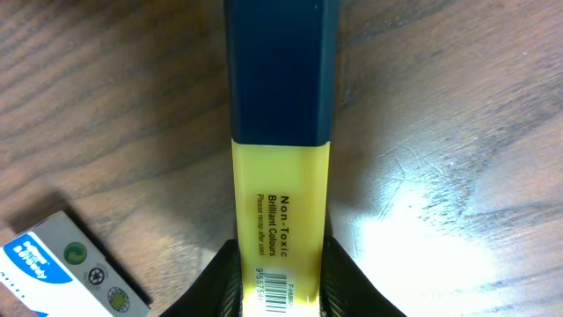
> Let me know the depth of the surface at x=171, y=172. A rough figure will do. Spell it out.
nine centimetres
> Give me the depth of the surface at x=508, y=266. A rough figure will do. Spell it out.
nine centimetres
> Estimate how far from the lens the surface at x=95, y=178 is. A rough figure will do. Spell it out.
ten centimetres
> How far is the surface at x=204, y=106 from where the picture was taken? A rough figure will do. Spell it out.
eight centimetres
